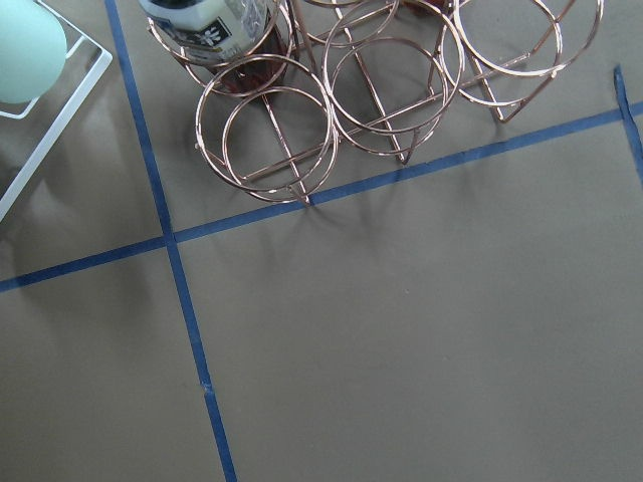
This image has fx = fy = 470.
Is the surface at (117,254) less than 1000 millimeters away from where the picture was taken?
Yes

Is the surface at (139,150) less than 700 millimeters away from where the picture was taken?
Yes

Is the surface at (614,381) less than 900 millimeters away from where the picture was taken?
Yes

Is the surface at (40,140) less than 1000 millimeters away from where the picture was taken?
Yes

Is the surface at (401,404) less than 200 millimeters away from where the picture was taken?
No

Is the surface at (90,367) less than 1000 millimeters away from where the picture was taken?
Yes

